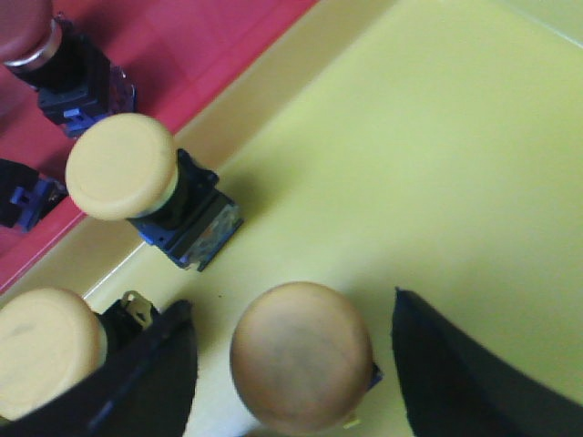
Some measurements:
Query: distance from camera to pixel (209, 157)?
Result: 8.7 in
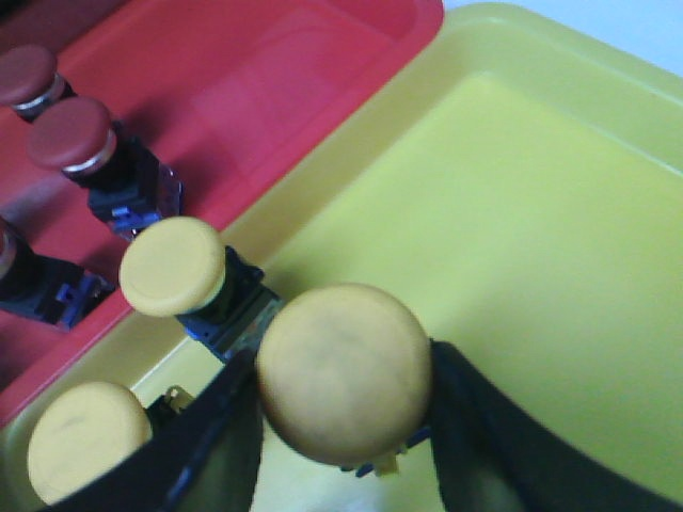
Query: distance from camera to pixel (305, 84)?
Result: 12.3 in
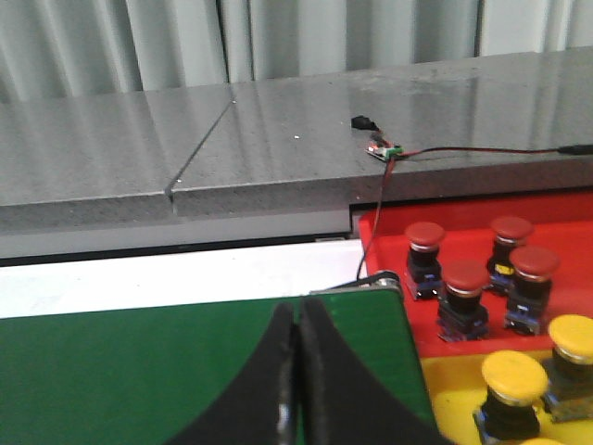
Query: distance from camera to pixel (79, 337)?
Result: 14.9 in
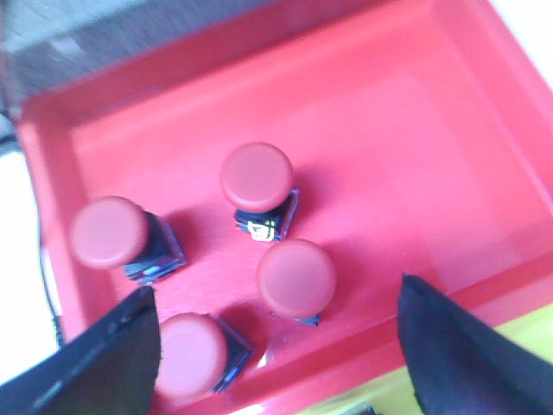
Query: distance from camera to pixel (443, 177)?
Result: 11.3 in
